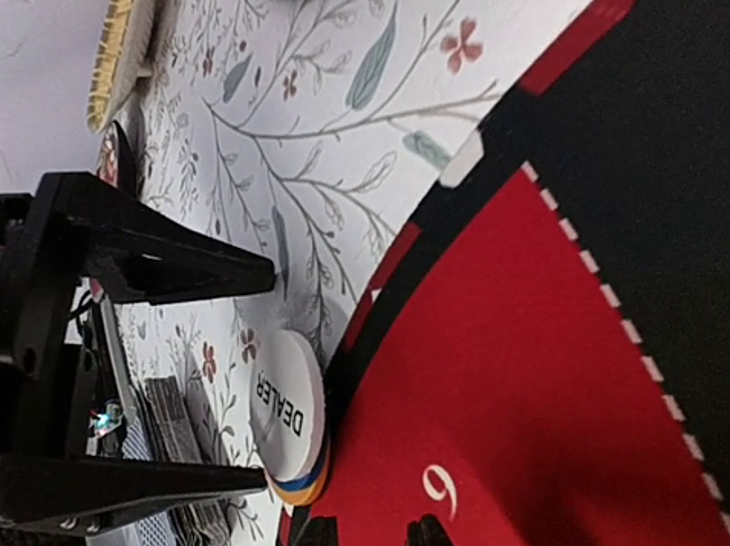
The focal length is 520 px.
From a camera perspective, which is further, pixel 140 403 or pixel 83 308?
pixel 83 308

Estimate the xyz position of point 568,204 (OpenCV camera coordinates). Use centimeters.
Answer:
(3.9, -1.3, 9.3)

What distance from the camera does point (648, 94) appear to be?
3.14 inches

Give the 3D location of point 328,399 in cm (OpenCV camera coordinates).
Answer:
(-1.1, 3.8, 15.4)

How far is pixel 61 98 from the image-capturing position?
48.4 cm

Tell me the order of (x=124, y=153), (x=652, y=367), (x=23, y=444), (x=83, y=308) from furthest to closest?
(x=83, y=308) → (x=124, y=153) → (x=23, y=444) → (x=652, y=367)

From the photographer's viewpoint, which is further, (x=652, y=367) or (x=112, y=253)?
(x=112, y=253)

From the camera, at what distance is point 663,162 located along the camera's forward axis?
0.255 feet

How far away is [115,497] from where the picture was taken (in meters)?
0.122

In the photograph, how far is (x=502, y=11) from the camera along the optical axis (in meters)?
0.109

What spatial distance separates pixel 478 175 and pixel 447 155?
14 mm

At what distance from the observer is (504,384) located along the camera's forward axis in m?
0.104

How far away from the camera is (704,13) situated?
6.9cm

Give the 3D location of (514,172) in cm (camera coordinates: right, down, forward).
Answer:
(3.1, -2.1, 10.4)

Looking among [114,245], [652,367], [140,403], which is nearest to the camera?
[652,367]

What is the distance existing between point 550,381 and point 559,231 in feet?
0.095

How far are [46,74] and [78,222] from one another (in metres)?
0.442

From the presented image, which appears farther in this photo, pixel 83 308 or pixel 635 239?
pixel 83 308

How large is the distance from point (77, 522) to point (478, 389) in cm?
13.1

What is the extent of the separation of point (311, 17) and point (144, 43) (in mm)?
256

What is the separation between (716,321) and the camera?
7.0cm

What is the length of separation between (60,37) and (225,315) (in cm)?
43.1

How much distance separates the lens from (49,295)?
14.7cm
